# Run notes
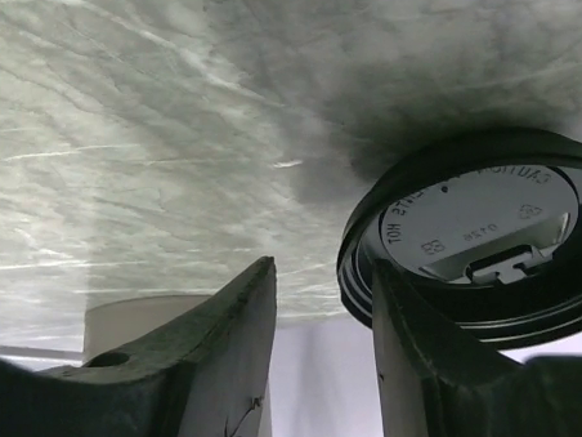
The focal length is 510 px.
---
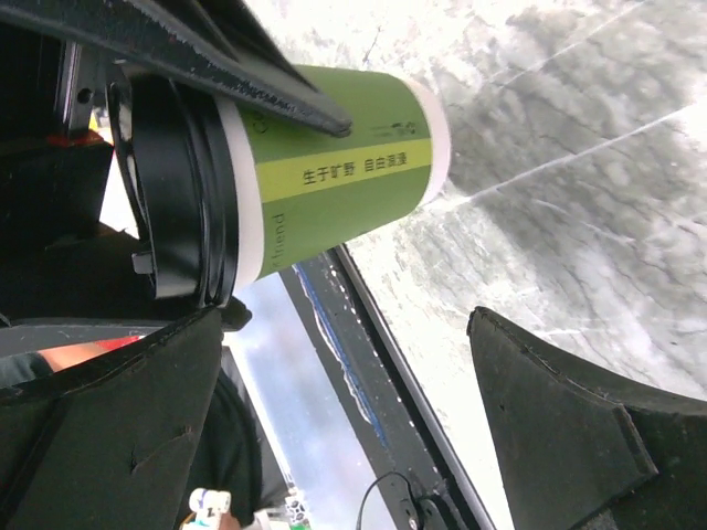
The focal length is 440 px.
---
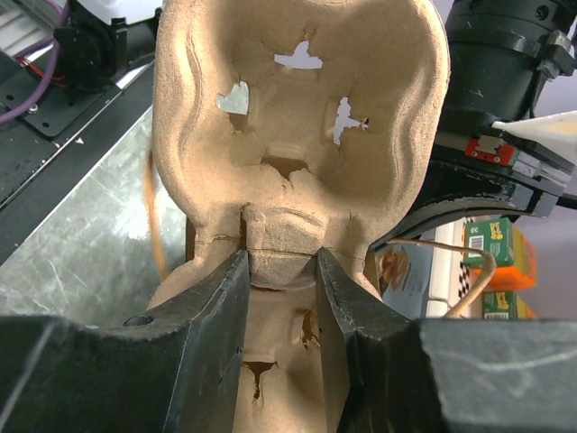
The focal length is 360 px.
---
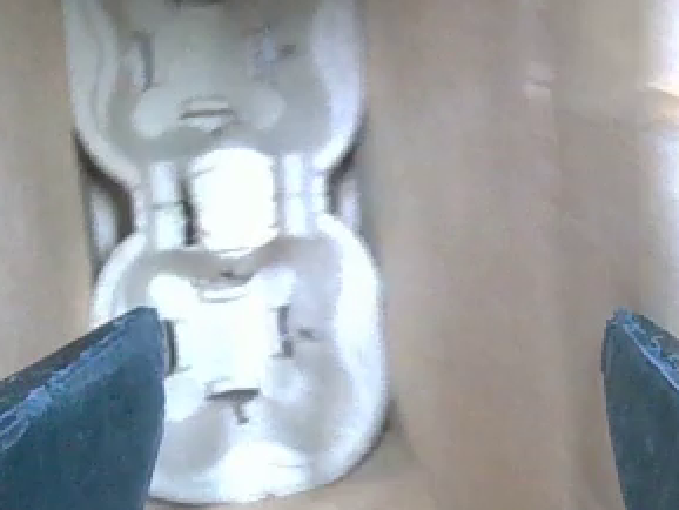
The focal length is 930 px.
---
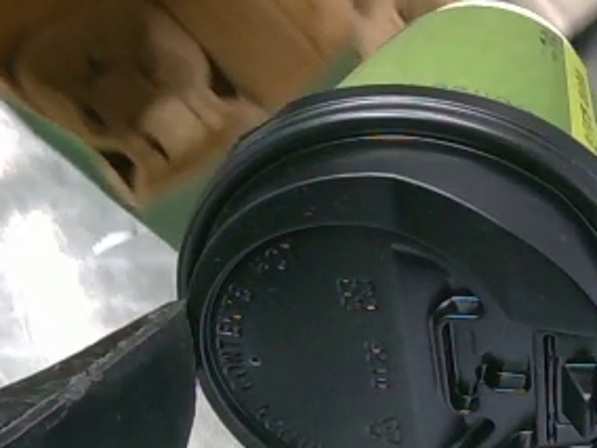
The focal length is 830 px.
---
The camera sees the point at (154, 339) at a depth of 13 cm.
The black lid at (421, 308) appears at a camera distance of 13 cm.
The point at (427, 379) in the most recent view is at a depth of 14 cm.
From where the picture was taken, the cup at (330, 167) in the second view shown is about 14 cm away.
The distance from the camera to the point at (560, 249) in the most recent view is 12 cm.
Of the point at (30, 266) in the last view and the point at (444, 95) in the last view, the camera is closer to the point at (444, 95) in the last view.
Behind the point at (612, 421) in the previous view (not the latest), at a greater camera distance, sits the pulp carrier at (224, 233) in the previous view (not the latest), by 20 cm.
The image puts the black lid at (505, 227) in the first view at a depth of 14 cm.
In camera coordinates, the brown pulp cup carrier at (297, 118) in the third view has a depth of 16 cm.
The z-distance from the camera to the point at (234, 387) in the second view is 106 cm.
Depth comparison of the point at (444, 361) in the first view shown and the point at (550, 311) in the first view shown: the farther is the point at (550, 311) in the first view shown.
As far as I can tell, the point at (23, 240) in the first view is 18 cm from the camera.
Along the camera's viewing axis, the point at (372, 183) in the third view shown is 15 cm out.
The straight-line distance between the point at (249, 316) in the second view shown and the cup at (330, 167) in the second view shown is 8 cm.
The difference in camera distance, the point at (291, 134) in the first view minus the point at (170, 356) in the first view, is 5 cm.
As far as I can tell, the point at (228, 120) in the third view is 15 cm from the camera.
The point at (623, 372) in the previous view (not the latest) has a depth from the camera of 13 cm.
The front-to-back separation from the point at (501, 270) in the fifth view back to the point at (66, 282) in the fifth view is 46 cm.
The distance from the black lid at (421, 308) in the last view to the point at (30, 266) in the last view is 50 cm.
